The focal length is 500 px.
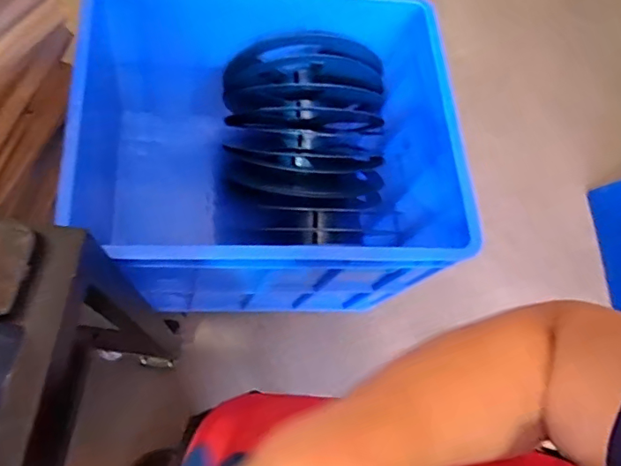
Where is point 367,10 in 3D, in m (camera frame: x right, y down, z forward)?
(0.098, -0.397, 0.901)

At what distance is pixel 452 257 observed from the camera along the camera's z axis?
30.41 inches

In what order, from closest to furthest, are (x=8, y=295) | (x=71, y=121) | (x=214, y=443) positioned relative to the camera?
(x=8, y=295) < (x=214, y=443) < (x=71, y=121)

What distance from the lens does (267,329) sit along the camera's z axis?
3.613 feet

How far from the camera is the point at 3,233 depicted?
374mm

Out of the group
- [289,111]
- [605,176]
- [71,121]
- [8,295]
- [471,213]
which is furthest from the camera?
[605,176]

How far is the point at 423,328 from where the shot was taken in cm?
121.3

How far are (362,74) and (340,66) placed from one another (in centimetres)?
4.8

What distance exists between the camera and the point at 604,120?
5.968 ft

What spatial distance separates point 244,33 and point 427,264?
0.55 meters

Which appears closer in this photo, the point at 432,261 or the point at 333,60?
the point at 432,261

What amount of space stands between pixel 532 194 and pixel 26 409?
4.300 feet

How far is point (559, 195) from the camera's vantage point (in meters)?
1.33

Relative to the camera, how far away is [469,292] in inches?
47.32

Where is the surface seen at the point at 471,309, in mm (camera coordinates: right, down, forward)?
(358, 171, 1199)

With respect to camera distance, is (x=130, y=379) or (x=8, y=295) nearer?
(x=8, y=295)

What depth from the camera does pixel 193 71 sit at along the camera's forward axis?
1.04 m

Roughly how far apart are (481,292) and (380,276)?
430 millimetres

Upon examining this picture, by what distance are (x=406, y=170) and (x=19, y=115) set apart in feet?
2.31

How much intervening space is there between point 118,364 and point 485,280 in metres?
0.82

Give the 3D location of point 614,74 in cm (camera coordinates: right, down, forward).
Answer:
(96.8, -51.4, 174.7)

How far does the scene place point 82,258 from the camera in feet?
1.34

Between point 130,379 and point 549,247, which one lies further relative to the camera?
point 549,247
